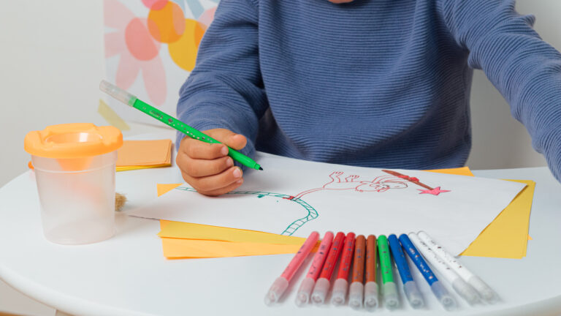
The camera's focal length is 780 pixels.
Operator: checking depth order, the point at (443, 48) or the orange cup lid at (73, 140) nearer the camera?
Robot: Going with the orange cup lid at (73, 140).
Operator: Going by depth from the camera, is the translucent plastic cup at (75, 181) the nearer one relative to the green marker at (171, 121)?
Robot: Yes.
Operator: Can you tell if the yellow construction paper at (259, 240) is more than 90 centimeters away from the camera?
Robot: No.
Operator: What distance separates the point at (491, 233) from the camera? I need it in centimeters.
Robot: Roughly 64.7 centimeters.
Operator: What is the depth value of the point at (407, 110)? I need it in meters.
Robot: Looks like 0.985 meters.
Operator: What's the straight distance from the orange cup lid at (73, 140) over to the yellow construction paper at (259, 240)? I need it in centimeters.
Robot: Approximately 17.5 centimeters.
